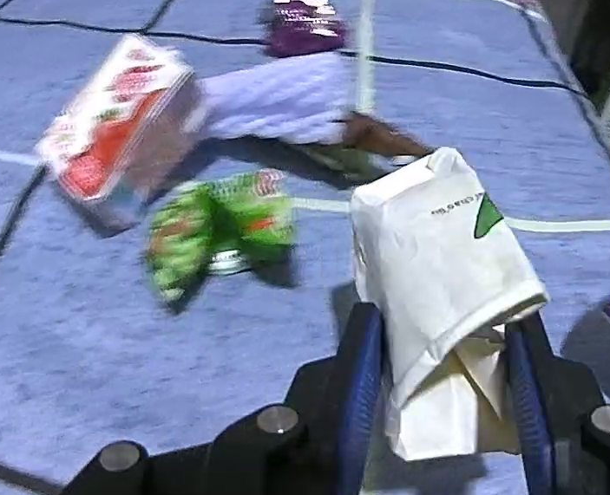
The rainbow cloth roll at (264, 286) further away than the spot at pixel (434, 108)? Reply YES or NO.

not in the image

